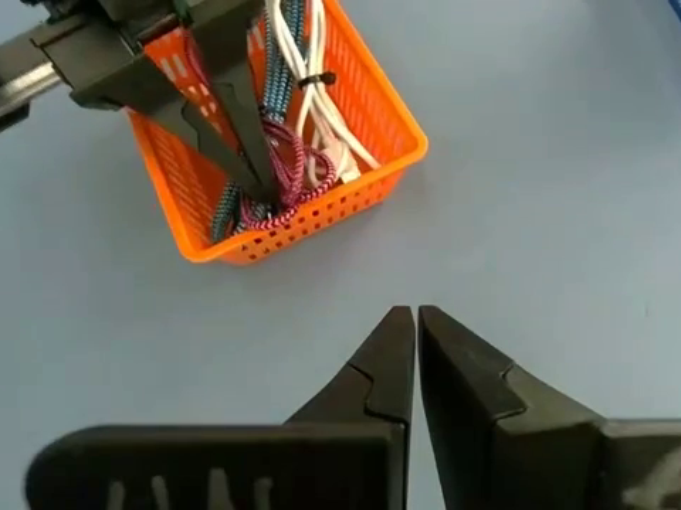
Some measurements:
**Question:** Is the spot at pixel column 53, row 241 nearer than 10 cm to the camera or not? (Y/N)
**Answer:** N

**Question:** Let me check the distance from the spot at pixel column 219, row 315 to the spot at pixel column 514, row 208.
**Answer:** 16.0 cm

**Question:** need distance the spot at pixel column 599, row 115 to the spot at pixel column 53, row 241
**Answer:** 30.9 cm

